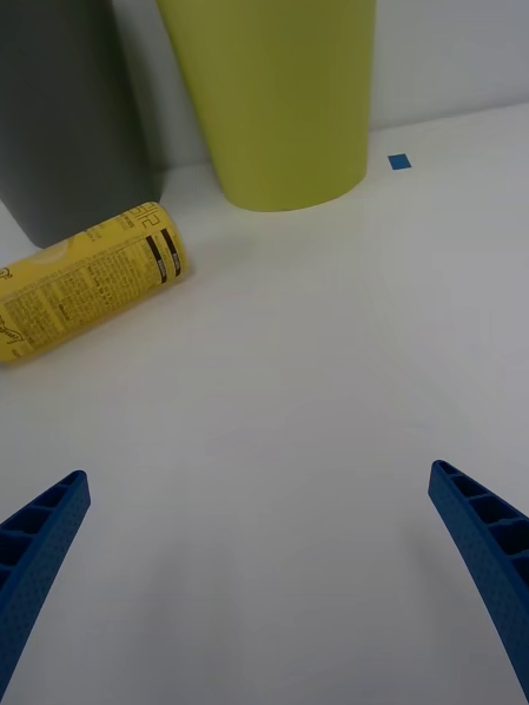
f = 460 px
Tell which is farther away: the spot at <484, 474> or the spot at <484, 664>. spot at <484, 474>
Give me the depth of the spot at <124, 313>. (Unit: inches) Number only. 14.7
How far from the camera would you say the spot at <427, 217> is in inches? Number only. 15.6
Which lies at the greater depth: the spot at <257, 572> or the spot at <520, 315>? spot at <520, 315>
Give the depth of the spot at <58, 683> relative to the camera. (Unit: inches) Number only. 7.4
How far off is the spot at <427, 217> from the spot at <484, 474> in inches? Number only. 9.9
